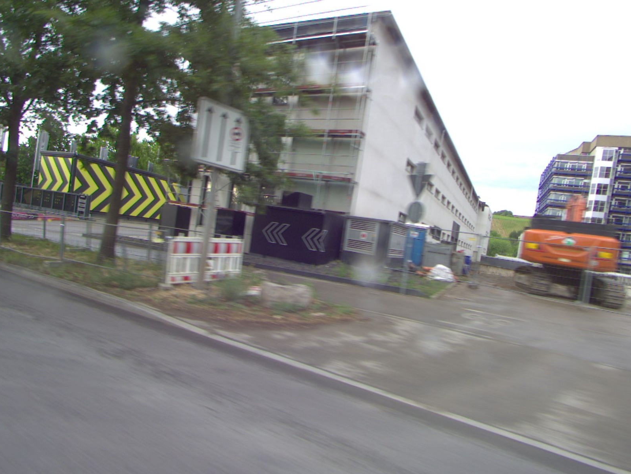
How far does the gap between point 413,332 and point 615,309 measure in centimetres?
1179

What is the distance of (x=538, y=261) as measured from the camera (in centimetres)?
1444

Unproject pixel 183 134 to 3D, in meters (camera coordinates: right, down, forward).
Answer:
(-2.85, -2.13, 8.43)

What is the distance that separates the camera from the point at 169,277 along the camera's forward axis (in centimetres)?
814

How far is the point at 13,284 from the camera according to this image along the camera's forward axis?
775cm

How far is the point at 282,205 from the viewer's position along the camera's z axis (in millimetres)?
16415

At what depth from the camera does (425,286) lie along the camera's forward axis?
1337 centimetres

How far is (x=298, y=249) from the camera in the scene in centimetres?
1632

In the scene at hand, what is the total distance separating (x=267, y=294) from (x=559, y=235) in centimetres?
1171

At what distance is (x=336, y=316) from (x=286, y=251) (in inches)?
361

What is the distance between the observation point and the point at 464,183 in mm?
52125

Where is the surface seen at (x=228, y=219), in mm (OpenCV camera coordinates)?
(-4054, -779, 18062)

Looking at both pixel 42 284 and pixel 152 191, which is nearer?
pixel 42 284

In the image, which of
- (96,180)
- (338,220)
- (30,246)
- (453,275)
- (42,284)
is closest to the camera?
(42,284)

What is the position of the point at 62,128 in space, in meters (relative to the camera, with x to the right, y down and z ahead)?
(-10.67, -4.41, 16.31)

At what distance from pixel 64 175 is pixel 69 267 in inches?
1489

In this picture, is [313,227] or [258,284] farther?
[313,227]

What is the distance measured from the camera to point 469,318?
8696mm

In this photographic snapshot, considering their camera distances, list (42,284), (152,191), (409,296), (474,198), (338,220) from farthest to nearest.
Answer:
(474,198) → (152,191) → (338,220) → (409,296) → (42,284)

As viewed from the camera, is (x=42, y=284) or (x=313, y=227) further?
(x=313, y=227)

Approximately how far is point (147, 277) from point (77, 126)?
1300 cm

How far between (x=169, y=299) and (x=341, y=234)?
36.4ft

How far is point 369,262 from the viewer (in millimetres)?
16450
